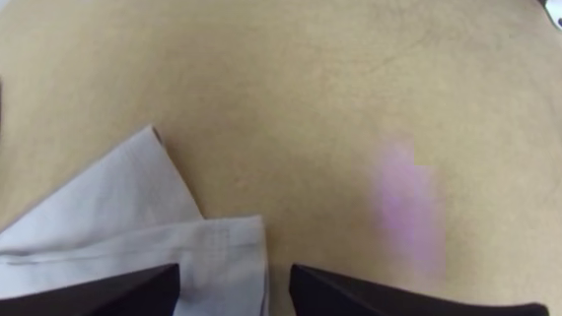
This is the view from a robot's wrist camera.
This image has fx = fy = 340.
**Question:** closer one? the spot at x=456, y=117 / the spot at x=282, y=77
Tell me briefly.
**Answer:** Should be the spot at x=456, y=117.

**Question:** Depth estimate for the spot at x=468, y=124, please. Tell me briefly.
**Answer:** Depth: 12.7 centimeters.

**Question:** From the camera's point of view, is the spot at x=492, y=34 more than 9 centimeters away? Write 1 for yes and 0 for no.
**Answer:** 1

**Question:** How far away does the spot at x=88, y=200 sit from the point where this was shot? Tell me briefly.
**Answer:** The camera is 13.7 centimeters from the spot at x=88, y=200.

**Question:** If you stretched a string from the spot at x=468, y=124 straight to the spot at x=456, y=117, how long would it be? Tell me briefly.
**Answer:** 0.6 centimeters

